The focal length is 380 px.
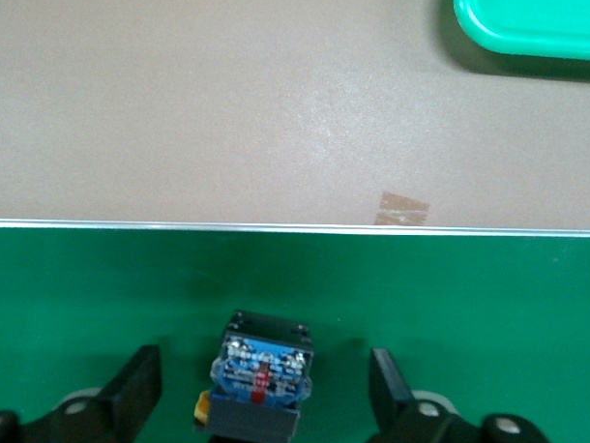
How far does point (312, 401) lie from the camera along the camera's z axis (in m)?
0.161

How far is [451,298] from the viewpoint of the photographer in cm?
15.7

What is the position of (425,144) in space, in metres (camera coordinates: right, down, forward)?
(0.077, -0.046, 0.222)

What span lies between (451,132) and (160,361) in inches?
7.74

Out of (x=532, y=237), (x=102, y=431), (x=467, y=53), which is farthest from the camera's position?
(x=467, y=53)

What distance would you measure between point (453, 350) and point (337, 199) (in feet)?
0.339

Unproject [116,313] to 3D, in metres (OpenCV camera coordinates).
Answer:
(-0.075, 0.039, 0.157)

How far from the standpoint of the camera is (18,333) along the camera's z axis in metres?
0.157

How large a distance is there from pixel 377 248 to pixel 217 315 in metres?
0.073

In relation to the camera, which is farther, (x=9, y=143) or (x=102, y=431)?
(x=9, y=143)

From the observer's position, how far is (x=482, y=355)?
159mm

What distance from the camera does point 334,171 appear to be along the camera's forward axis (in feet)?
0.731

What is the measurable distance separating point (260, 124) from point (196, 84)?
0.044 metres

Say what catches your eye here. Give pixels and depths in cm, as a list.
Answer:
- button (261, 380): 13.5 cm

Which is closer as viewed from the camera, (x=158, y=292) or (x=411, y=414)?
(x=411, y=414)

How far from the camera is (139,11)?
0.213 m

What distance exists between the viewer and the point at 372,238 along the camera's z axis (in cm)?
15.4

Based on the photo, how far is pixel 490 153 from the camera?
0.222 meters
